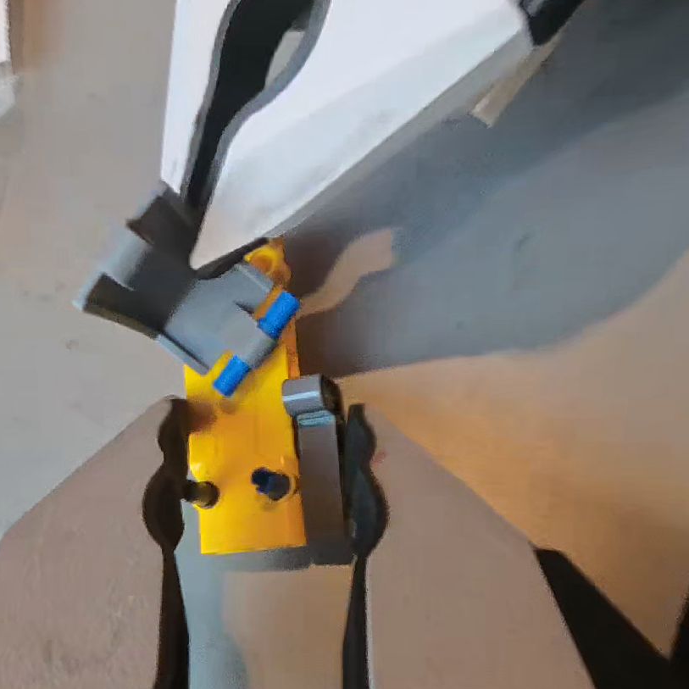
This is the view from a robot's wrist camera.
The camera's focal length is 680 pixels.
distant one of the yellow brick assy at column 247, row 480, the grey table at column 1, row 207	the grey table
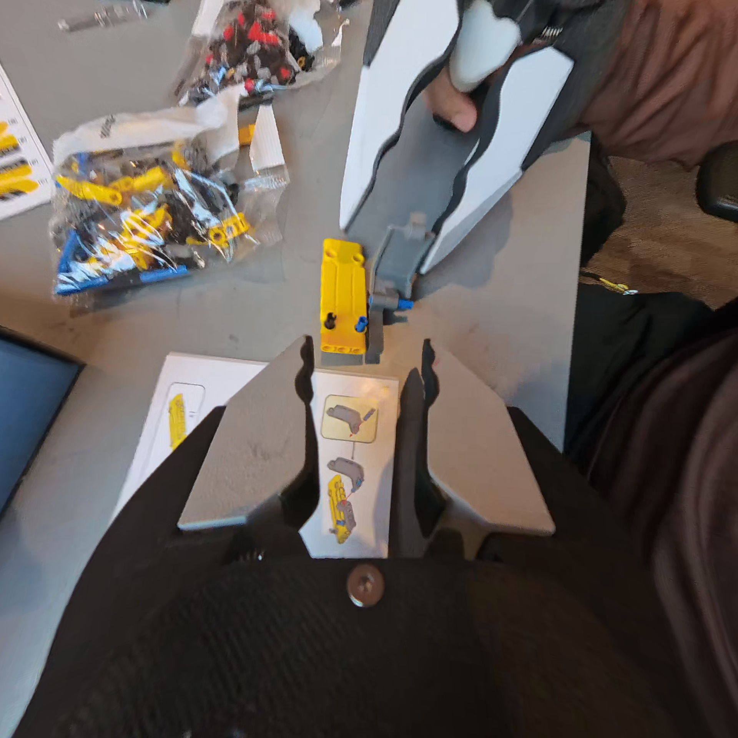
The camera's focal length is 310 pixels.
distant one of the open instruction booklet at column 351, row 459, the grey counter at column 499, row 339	the grey counter
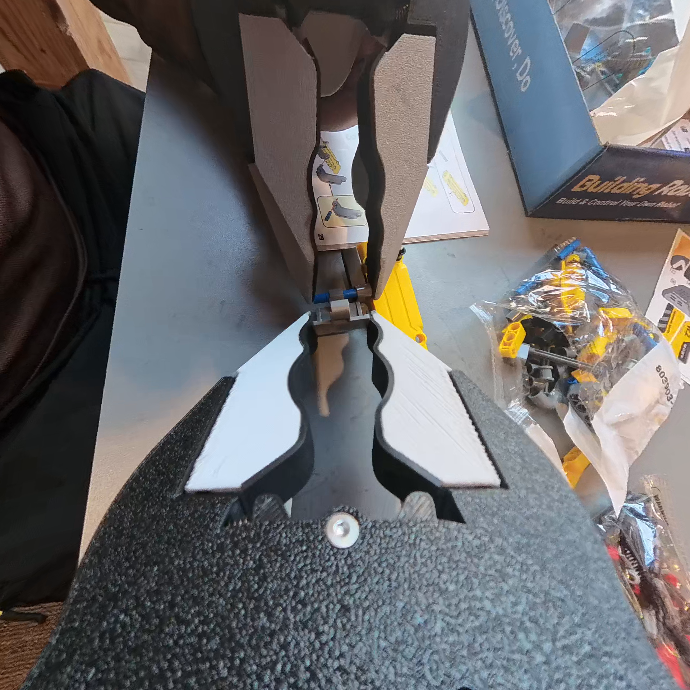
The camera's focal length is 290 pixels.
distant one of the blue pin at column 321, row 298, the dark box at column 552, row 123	the dark box
